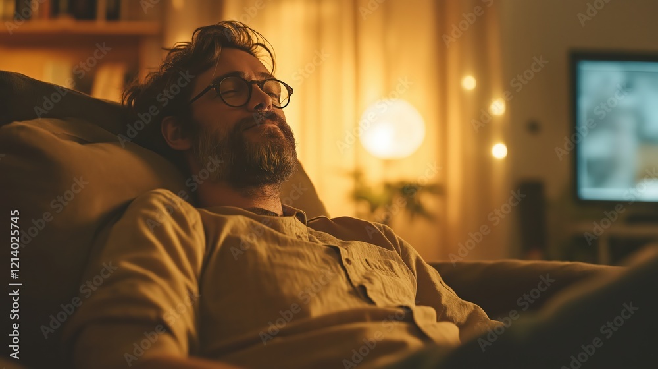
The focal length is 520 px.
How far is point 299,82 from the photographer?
10.6 feet

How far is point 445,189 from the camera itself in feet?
10.7

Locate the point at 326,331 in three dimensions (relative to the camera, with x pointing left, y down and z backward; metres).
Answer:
(0.00, 0.22, -0.78)

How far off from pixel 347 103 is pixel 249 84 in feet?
6.61

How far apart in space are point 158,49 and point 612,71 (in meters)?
2.89

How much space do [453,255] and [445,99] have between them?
1.00 metres

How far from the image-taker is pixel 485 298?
121 cm

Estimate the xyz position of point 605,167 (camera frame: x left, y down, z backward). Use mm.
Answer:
(-1794, -113, -3355)

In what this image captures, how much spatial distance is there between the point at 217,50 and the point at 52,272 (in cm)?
75

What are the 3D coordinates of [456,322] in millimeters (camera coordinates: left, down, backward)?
(-263, 284, -1064)

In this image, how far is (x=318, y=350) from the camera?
0.76 metres

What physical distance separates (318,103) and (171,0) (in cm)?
106

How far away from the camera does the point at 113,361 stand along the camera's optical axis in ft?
2.07

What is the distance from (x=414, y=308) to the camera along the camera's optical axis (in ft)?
2.92

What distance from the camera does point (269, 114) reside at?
126cm

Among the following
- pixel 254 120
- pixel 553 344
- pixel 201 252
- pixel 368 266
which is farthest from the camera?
pixel 254 120

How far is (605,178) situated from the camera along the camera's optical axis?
335 centimetres

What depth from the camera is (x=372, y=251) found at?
1.09 meters

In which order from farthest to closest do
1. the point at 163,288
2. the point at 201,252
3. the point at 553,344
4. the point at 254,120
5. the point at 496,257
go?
the point at 496,257 → the point at 254,120 → the point at 201,252 → the point at 163,288 → the point at 553,344

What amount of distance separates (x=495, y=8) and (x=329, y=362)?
3098mm

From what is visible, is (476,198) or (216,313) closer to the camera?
(216,313)

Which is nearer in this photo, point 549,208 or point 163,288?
point 163,288

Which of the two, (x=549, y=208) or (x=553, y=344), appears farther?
(x=549, y=208)
